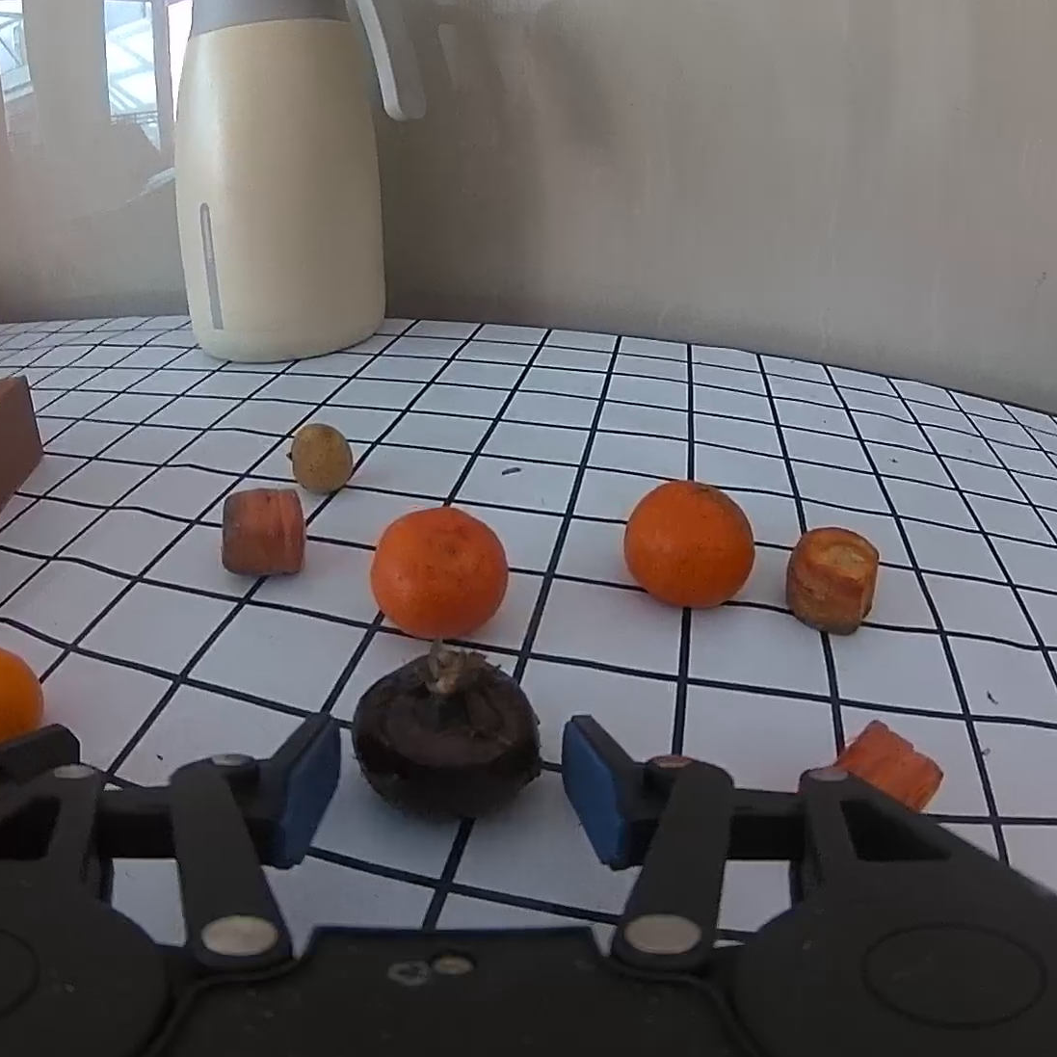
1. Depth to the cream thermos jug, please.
roughly 35.8cm
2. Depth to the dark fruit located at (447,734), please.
roughly 14.1cm
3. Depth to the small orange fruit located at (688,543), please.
roughly 21.6cm
